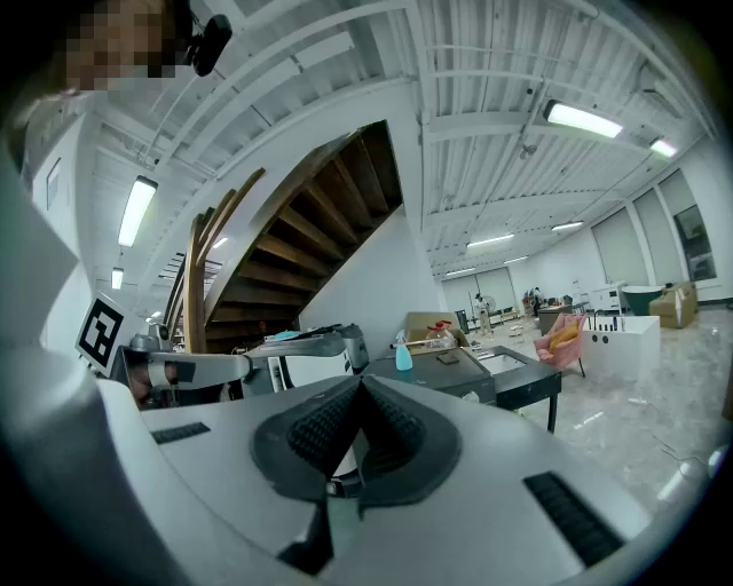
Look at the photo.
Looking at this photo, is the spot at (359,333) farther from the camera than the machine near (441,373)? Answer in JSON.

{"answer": true}

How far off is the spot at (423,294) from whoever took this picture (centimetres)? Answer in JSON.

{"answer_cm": 216.1}

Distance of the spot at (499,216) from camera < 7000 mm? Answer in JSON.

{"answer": true}

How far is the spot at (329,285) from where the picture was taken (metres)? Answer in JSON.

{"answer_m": 2.315}

